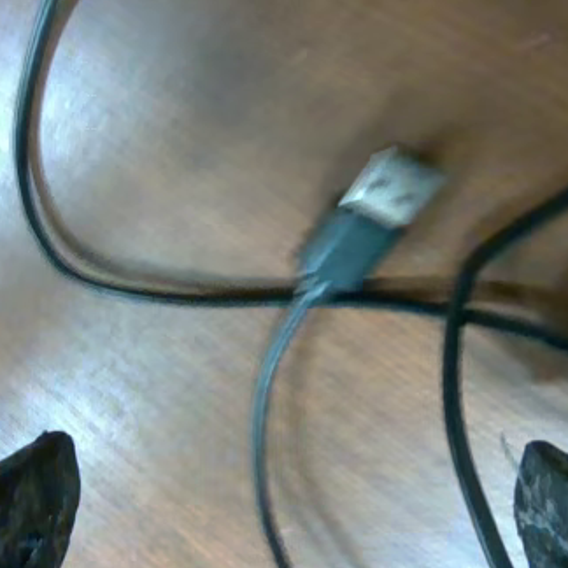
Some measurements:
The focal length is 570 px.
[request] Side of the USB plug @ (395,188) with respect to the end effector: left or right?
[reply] Right.
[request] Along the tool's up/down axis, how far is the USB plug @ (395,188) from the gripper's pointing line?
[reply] 38 mm up.
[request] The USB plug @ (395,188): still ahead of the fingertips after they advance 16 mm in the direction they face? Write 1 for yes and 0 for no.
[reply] 1
